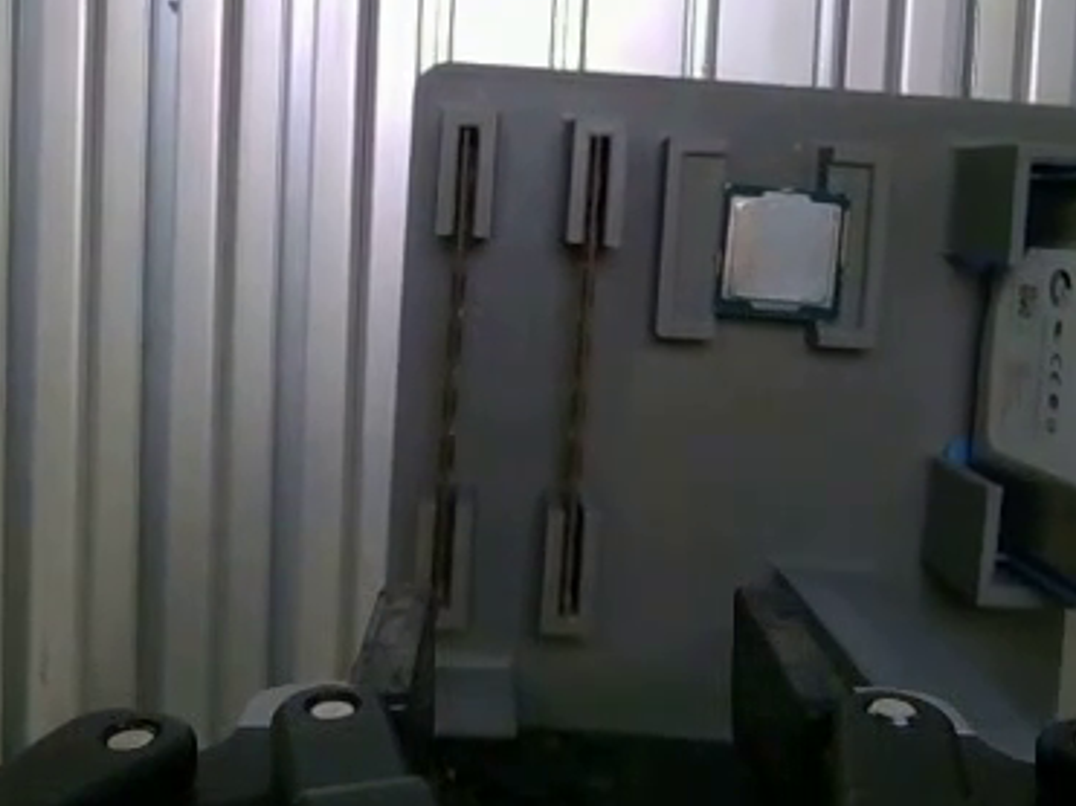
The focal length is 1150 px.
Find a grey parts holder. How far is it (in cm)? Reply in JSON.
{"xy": [749, 445], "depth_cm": 33.8}
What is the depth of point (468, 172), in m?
0.317
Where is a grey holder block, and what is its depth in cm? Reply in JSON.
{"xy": [961, 517], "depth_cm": 31.9}
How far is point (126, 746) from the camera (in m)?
0.099
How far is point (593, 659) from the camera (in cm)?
34.0
